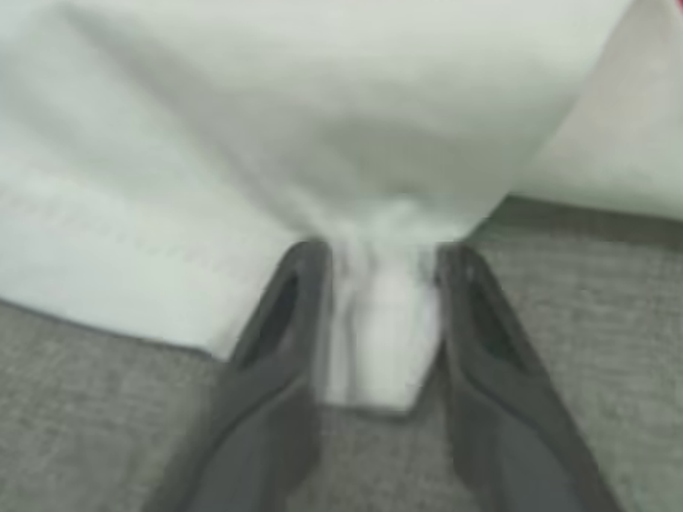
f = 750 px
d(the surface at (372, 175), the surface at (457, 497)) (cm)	4
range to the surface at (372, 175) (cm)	9
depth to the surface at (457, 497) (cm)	8
